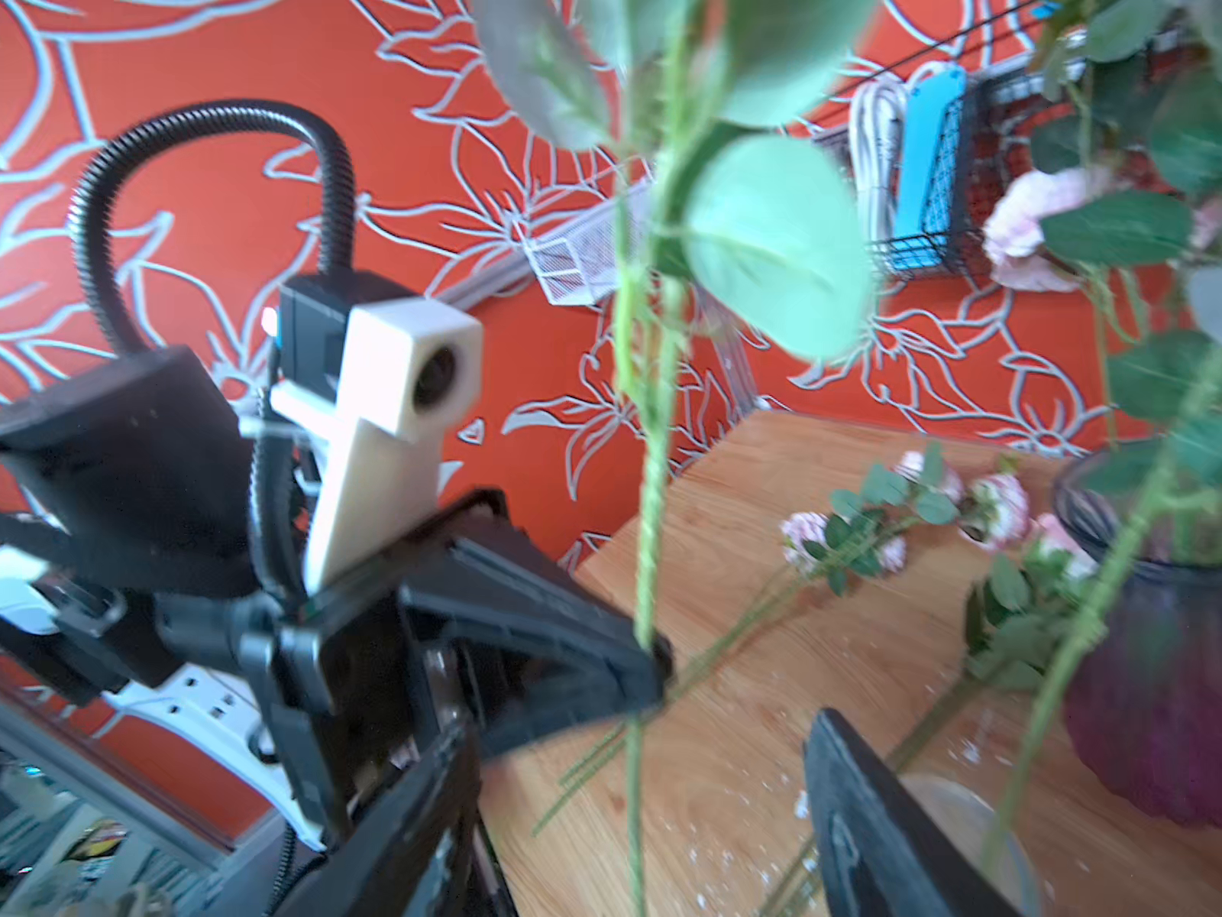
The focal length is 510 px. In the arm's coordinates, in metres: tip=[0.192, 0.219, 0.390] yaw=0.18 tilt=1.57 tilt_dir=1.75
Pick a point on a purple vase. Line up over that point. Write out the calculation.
Purple vase: at (1175, 730)
Spot straight below the gripper: below the picture
Gap right in the picture ≈ 0.208 m
Gap up in the picture ≈ 0.130 m
Picture right, in the arm's axes = (cos(yaw), sin(yaw)) = (cos(0.18), sin(0.18)) = (0.984, 0.179)
Picture up, in the arm's axes = (-sin(yaw), cos(yaw)) = (-0.179, 0.984)
Move = gap right * picture right + gap up * picture up = 0.208 * (0.984, 0.179) + 0.130 * (-0.179, 0.984) = (0.181, 0.165) m
New position = tip + move = (0.192, 0.219) + (0.181, 0.165) = (0.373, 0.384) m
Distance to move = sqrt(0.181^2 + 0.165^2) = 0.245 m
Lined up already (within 0.02 m)? 0.245 >= 0.02, so no
